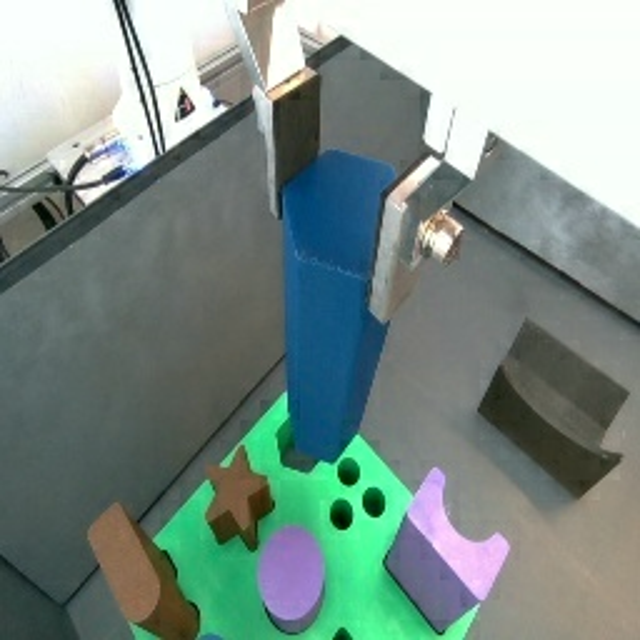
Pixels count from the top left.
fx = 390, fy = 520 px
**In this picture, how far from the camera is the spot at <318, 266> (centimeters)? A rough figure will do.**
roughly 13 centimeters

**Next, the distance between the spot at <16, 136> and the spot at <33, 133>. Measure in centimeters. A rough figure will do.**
roughly 3 centimeters

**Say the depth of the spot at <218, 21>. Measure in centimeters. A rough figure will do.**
roughly 90 centimeters

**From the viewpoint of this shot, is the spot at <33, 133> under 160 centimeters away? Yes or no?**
yes

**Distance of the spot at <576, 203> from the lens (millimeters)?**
roughly 541 millimeters

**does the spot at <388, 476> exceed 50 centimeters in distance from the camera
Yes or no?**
no

